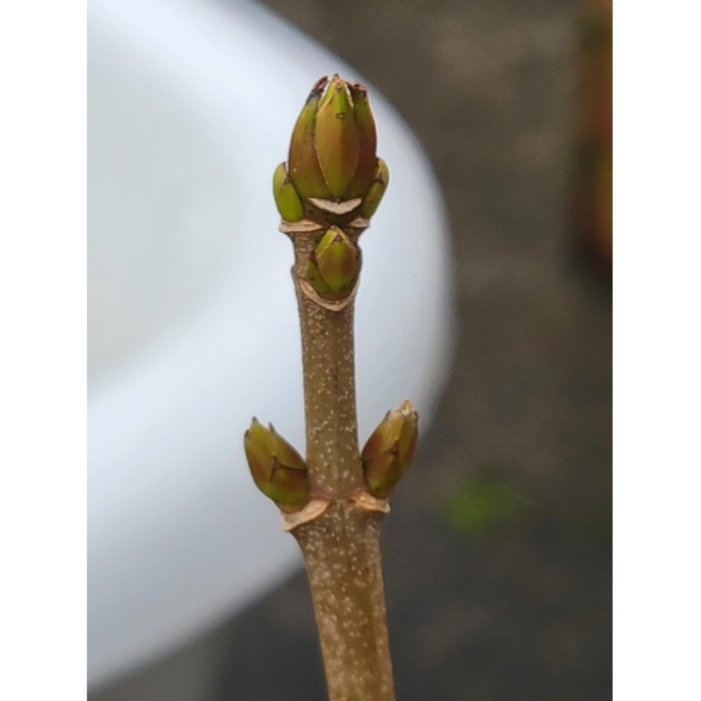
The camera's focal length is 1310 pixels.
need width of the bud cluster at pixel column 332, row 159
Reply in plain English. Somewhere near 8 mm.
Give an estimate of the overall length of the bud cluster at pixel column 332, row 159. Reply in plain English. 11 mm end to end.
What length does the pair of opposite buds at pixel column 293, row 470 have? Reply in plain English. It measures roughly 14 mm.
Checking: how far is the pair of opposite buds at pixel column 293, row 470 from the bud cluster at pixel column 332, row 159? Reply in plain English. Roughly 27 mm.
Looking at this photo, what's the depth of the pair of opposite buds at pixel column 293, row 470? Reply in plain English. Maybe 113 mm.
